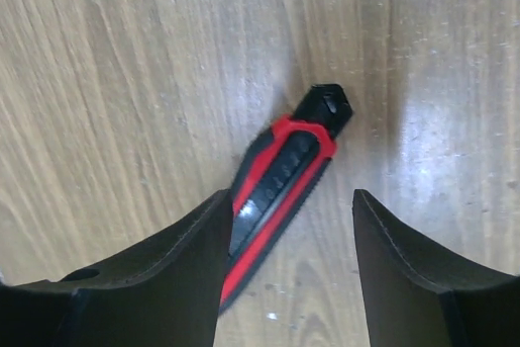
Operator: I need the approach-axis distance from the fingertips to the red-and-black cutter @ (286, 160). Reply in plain English.
Robot: About 0.020 meters.
